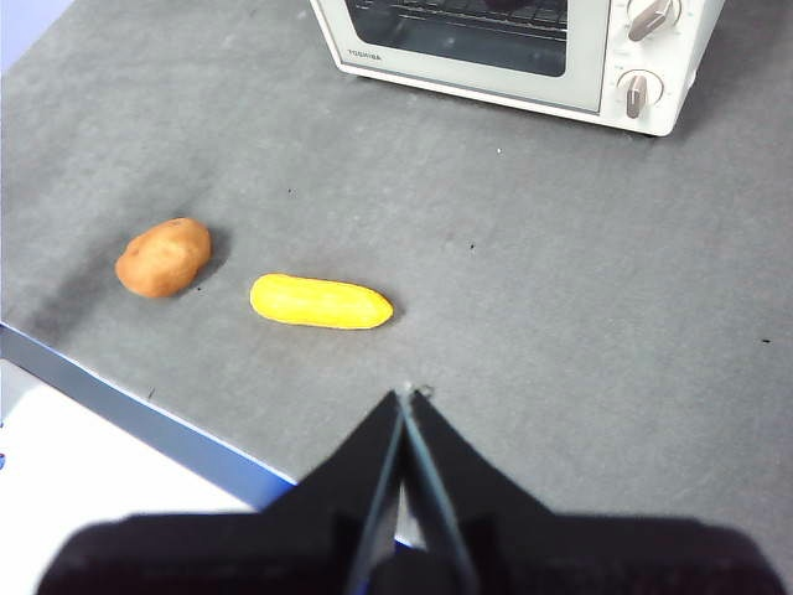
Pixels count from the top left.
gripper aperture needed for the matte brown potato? 6.5 centimetres.
